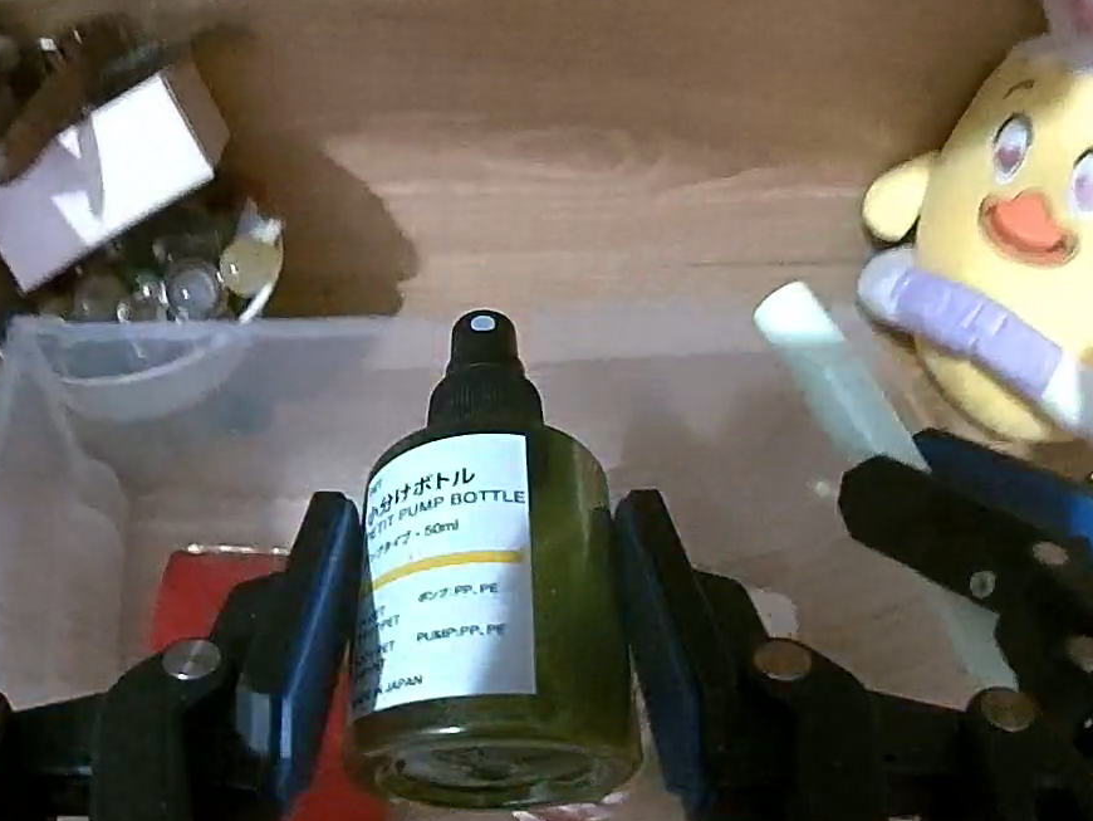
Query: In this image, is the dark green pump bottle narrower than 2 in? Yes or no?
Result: Yes.
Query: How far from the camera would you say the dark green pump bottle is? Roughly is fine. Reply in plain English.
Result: About 3 in.
